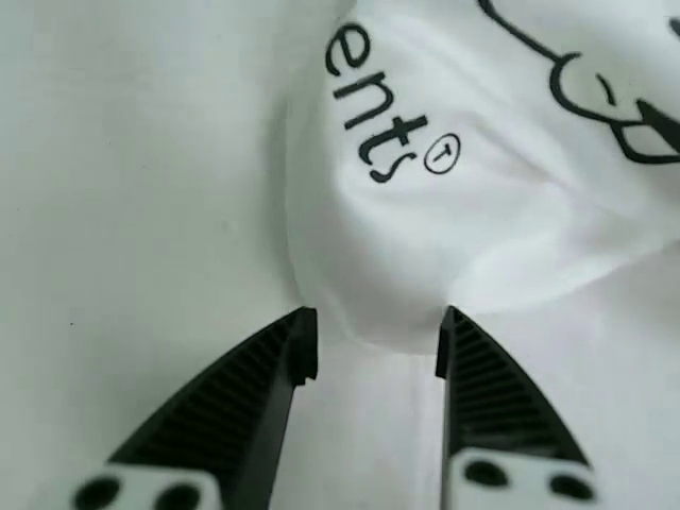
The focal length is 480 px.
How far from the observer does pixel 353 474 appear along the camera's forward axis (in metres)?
0.194

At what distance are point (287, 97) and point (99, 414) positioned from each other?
0.539ft

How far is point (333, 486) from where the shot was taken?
0.197 meters

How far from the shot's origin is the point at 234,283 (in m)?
0.195

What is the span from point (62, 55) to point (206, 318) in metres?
0.125

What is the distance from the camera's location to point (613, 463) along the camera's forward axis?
171mm

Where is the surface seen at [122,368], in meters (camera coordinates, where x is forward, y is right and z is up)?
(0.213, -0.096, -0.051)

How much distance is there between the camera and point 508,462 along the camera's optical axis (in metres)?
0.078

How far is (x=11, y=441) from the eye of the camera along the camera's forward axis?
0.234 meters

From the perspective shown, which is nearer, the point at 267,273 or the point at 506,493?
the point at 506,493

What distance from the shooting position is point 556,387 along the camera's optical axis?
172 mm

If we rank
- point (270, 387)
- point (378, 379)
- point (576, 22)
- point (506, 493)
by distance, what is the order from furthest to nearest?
point (378, 379) > point (576, 22) > point (270, 387) > point (506, 493)

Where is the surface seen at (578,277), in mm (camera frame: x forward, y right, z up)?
(165, 82, -8)

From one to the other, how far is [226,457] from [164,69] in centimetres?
16.1

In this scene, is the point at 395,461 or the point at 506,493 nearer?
the point at 506,493

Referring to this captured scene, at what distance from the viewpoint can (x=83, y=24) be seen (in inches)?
7.75

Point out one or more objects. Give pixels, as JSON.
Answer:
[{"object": "printed shirt", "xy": [424, 244]}]

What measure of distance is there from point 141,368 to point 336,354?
0.291 feet
